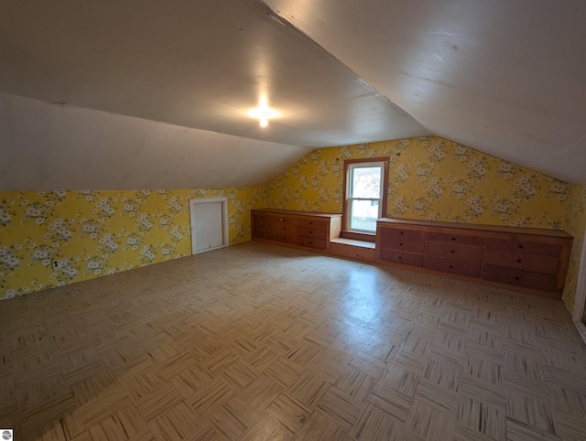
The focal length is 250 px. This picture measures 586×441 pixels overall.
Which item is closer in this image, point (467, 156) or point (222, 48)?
point (222, 48)

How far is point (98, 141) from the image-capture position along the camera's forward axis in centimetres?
275

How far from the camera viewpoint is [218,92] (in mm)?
1979

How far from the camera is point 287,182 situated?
5812 millimetres

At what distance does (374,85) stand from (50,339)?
3.46m

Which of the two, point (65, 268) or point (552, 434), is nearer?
point (552, 434)

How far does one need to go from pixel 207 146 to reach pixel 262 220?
2407 millimetres

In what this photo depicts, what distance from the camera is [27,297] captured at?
302cm

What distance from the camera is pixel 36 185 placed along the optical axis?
2979 millimetres

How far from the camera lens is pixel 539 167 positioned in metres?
2.80

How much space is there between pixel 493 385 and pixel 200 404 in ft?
6.44

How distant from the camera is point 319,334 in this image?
225 cm

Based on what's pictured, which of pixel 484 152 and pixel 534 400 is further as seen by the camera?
pixel 484 152

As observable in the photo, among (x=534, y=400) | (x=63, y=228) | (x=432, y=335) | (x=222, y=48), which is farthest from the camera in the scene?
(x=63, y=228)

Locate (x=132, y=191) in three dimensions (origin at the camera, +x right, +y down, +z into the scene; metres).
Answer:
(-2.57, -0.46, 3.94)

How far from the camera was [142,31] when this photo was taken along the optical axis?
3.83 feet

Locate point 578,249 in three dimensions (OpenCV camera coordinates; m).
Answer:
(2.96, 0.30, 2.55)

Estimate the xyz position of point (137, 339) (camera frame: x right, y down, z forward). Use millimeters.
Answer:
(-1394, 1073, 2209)

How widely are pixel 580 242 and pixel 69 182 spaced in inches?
232

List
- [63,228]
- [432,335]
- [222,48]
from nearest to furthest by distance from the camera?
[222,48], [432,335], [63,228]

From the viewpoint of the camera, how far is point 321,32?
110cm

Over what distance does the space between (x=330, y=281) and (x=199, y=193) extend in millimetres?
3099

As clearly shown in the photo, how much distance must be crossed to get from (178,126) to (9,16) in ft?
6.71
